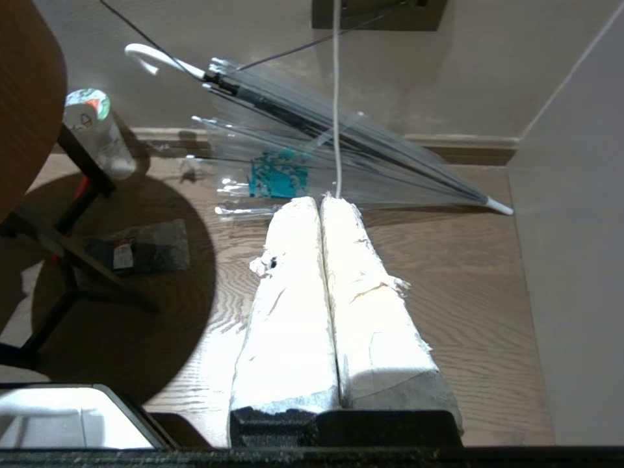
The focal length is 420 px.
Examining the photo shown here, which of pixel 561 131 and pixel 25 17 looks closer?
pixel 25 17

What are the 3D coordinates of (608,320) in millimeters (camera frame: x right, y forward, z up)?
(388, 576, -113)

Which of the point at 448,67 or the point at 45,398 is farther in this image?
the point at 448,67

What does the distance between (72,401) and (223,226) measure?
0.436 m

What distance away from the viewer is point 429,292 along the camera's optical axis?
2.558 ft

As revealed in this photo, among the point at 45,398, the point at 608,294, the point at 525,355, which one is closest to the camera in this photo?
the point at 45,398

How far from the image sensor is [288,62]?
65.8cm

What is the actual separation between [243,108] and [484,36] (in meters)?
0.369

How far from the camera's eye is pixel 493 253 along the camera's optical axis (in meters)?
0.815

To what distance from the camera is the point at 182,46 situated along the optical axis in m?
0.628

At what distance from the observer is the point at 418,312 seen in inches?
30.14

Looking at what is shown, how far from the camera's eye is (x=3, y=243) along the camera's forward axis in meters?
0.782

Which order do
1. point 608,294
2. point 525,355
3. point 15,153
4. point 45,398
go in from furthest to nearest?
1. point 525,355
2. point 608,294
3. point 45,398
4. point 15,153

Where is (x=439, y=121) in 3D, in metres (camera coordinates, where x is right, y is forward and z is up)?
(0.233, 0.797, 0.208)

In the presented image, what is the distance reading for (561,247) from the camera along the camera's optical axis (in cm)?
68.9

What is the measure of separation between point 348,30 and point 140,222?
0.517 meters

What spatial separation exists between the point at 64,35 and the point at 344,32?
42.0 centimetres

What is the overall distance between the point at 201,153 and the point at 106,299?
347mm

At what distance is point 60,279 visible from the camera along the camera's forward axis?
762mm

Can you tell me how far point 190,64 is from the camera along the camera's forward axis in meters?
0.659

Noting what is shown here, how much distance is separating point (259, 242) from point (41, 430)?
18.65 inches

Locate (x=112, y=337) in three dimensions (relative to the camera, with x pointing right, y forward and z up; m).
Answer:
(-0.352, 0.715, -0.183)

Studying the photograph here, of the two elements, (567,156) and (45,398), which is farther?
(567,156)
